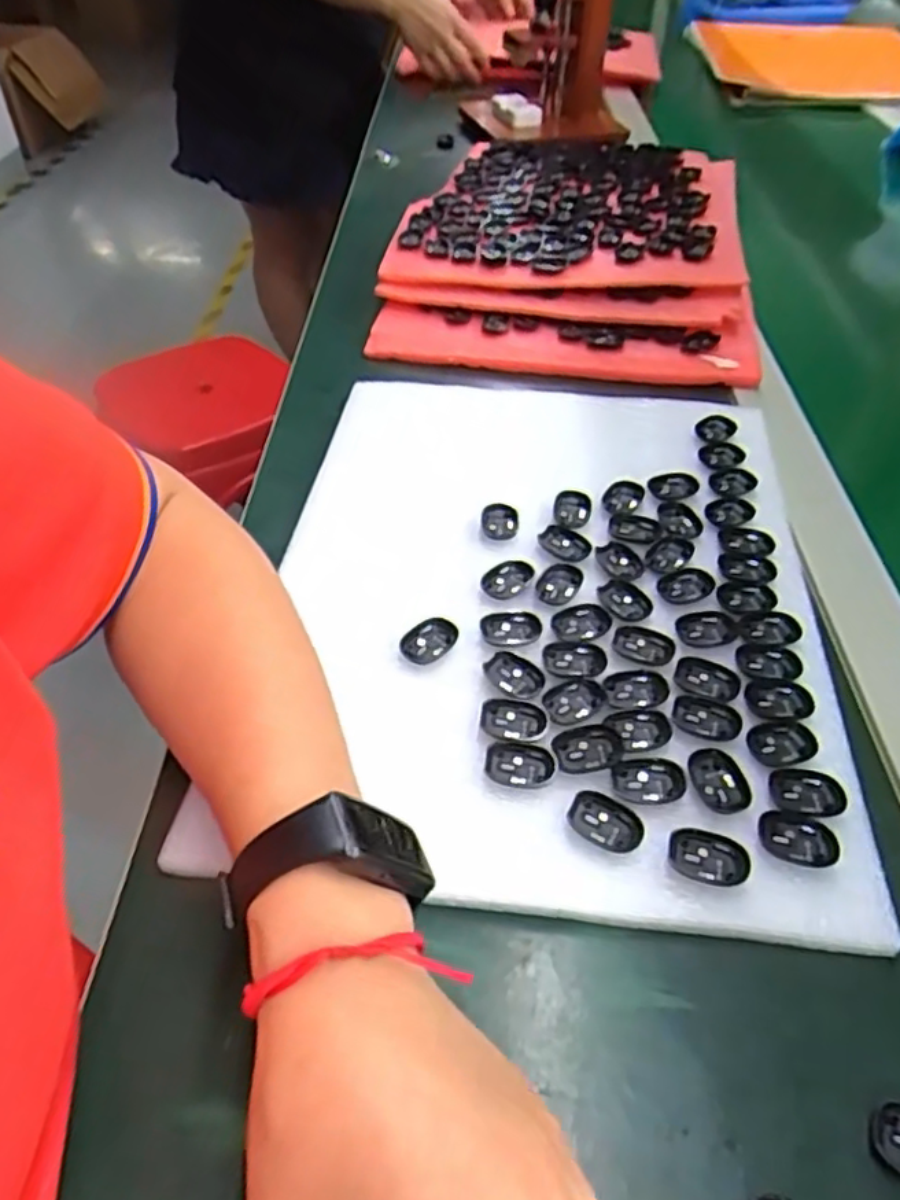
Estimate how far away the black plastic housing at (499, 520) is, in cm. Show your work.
Opposite edges: (480, 522), (518, 522)
Real size: about 2.0 cm
Size in the image = 518 - 480 = 38 px
Focal length: about 820 px
Depth = focal length * real size / size in the image = 820 * 2.0 / 38 = 43.2 cm
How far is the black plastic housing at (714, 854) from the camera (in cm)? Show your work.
Opposite edges: (668, 845), (750, 871)
Real size: about 3.1 cm
Size in the image = sqrt((750 - 668)^2 + (871 - 845)^2) = 86 px
Depth = focal length * real size / size in the image = 820 * 3.1 / 86 = 29.6 cm
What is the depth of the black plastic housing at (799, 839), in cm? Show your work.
Opposite edges: (758, 829), (840, 851)
Real size: about 3.1 cm
Size in the image = sqrt((840 - 758)^2 + (851 - 829)^2) = 85 px
Depth = focal length * real size / size in the image = 820 * 3.1 / 85 = 29.9 cm
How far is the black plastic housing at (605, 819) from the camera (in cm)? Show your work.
Opposite edges: (571, 804), (640, 843)
Real size: about 3.0 cm
Size in the image = sqrt((640 - 571)^2 + (843 - 804)^2) = 79 px
Depth = focal length * real size / size in the image = 820 * 3.0 / 79 = 31.1 cm
